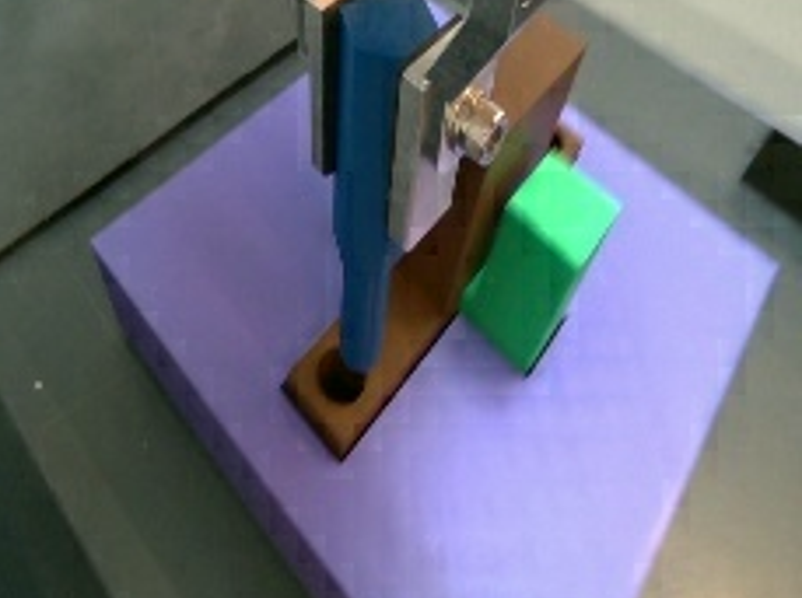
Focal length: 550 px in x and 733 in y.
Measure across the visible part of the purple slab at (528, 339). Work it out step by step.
Actual span ≈ 24.2 cm
Edge pixels: (267, 526), (706, 213)
Span in the image = √((706 − 267)² + (526 − 213)²) = 539 px
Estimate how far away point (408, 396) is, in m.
0.217
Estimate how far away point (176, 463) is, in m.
0.253
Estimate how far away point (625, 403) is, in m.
0.222
